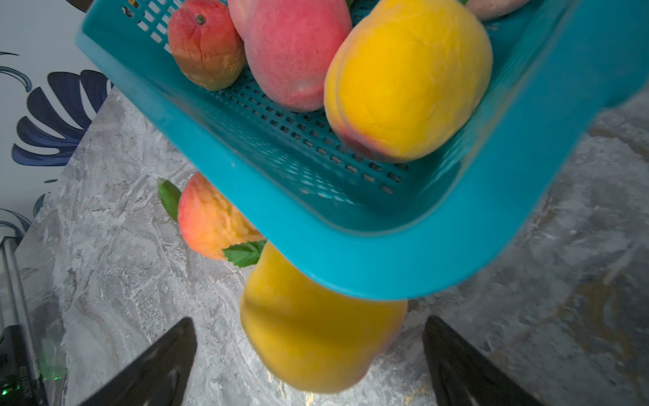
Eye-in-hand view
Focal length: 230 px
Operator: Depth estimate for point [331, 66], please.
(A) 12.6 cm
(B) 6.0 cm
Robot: A
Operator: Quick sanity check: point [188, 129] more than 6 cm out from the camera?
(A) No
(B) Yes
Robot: B
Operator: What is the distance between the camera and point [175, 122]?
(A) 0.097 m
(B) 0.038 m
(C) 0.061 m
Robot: A
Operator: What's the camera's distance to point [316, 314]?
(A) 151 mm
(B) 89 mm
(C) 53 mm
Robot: B
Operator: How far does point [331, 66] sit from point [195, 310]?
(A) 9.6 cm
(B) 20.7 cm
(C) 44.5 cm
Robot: B
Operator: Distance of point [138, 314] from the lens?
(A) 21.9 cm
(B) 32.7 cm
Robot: A
